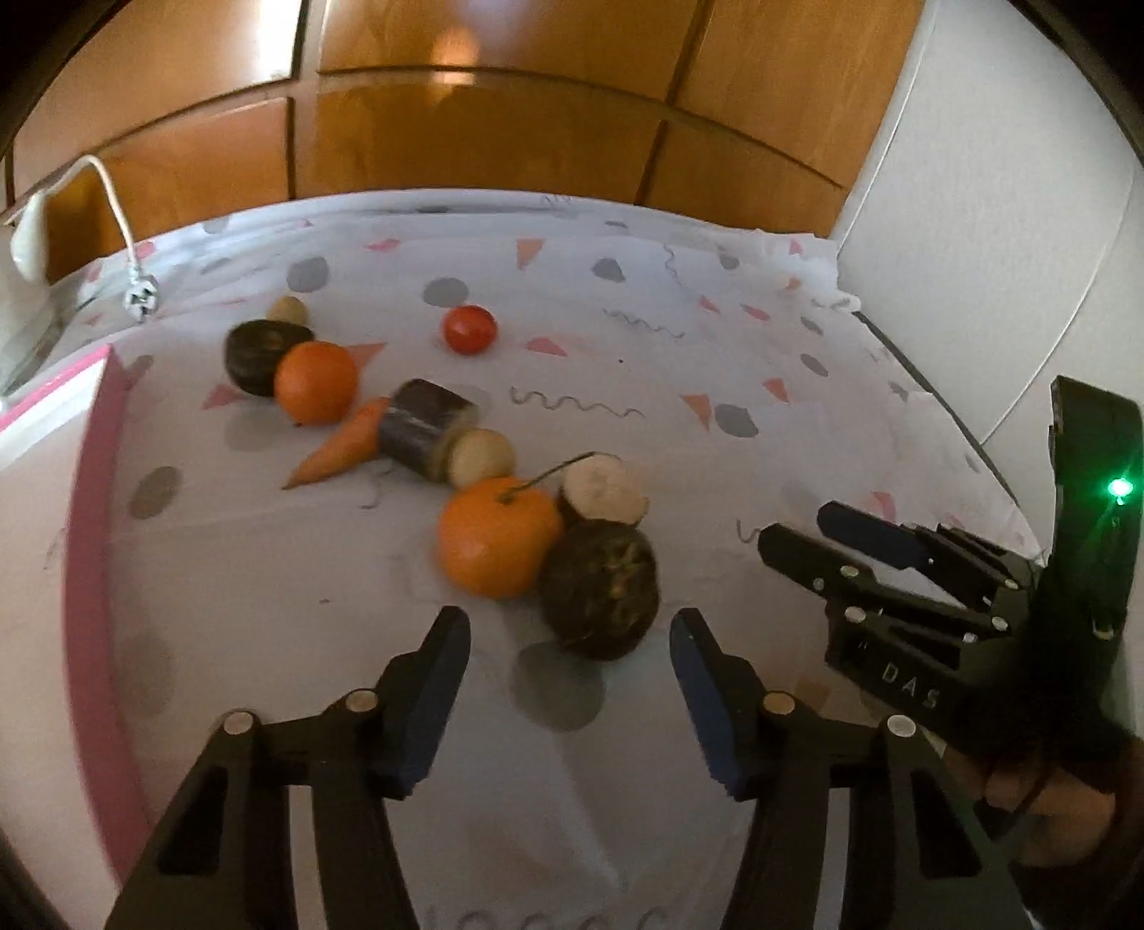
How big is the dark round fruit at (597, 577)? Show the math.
True span ≈ 4.3 cm
Edges: (592, 520), (606, 659)
Apparent span = sqrt((606 - 592)^2 + (659 - 520)^2) = 140 px
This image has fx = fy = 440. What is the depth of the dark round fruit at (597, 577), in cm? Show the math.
Distance = focal length * true span / apparent span = 440 * 4.3 / 140 = 13.5 cm
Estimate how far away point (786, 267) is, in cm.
48.2
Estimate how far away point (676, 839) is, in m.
0.10
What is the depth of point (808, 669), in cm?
15.3
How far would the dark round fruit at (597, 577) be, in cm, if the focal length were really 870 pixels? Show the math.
Distance = focal length * true span / apparent span = 870 * 4.3 / 140 = 26.7 cm
